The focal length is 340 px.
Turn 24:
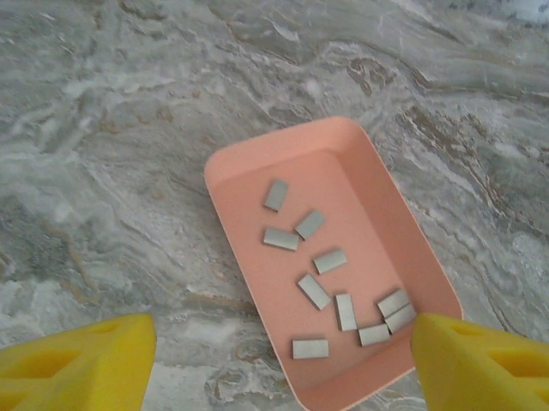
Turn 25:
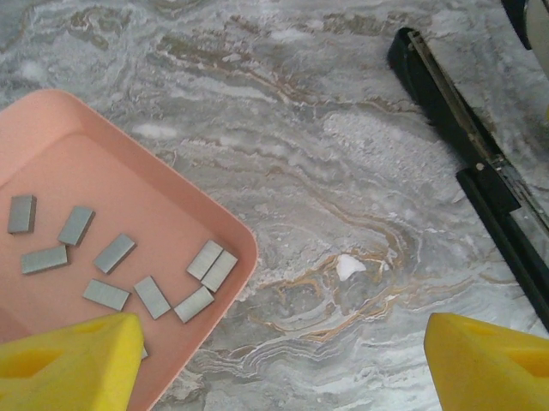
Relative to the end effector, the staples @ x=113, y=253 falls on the left.
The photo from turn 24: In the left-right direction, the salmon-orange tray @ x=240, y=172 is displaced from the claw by 3.4 cm left.
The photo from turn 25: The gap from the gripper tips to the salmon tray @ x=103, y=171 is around 20.5 cm.
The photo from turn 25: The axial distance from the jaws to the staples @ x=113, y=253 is 11.5 cm.
